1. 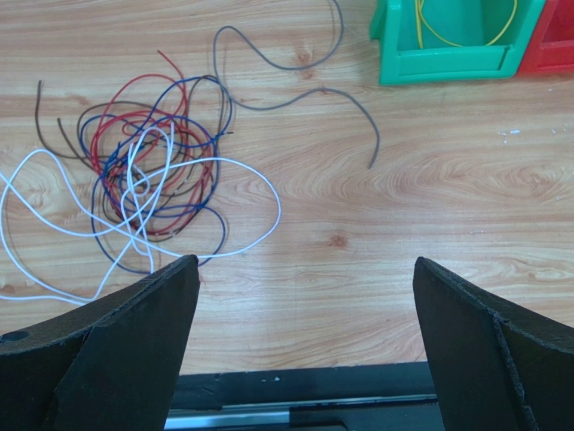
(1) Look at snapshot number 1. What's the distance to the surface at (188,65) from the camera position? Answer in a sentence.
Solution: That's 368 millimetres.
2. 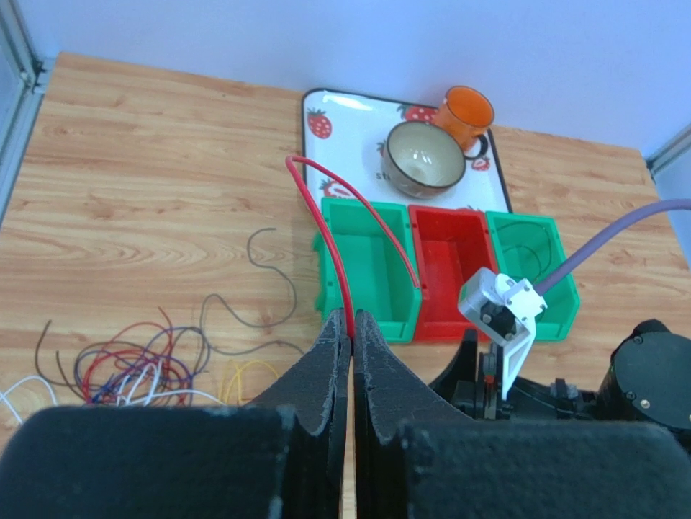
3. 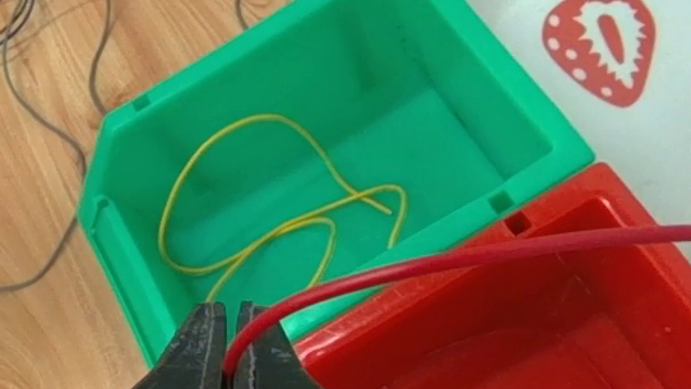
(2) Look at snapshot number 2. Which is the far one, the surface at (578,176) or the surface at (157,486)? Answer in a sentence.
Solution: It would be the surface at (578,176).
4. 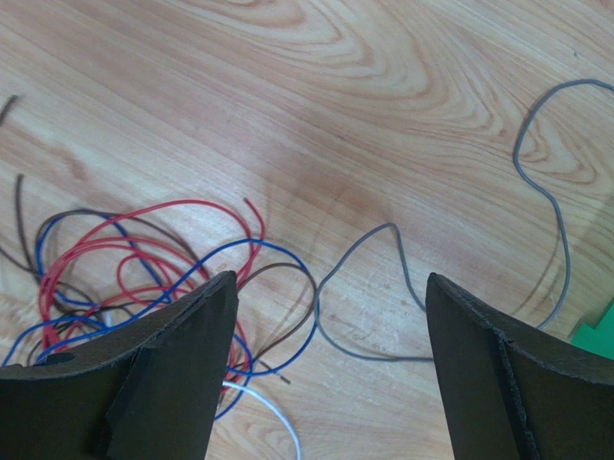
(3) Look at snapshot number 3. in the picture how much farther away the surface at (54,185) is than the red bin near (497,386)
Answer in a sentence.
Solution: The surface at (54,185) is 74 millimetres farther back.
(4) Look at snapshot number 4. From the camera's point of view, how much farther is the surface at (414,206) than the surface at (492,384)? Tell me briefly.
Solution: Something like 127 millimetres.
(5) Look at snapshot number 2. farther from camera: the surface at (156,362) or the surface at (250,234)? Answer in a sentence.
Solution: I'd go with the surface at (250,234).
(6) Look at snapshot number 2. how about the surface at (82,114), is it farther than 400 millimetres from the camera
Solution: Yes.
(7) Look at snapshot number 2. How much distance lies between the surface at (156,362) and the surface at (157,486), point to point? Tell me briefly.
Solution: Close to 561 millimetres.
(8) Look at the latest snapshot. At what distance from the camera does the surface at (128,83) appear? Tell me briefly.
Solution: 201 millimetres from the camera.
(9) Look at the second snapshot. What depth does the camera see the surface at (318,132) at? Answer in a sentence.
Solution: Its depth is about 764 millimetres.
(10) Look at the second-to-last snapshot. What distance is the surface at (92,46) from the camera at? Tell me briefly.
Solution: About 438 millimetres from the camera.
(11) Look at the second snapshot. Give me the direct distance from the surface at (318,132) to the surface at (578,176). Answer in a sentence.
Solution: It comes to 511 millimetres.
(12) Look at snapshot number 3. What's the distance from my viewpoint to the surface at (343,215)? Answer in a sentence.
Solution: It's 373 millimetres away.
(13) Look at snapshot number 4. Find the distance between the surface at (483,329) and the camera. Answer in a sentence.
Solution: I'd say 91 millimetres.
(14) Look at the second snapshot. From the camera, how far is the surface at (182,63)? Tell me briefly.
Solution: Estimated at 742 millimetres.
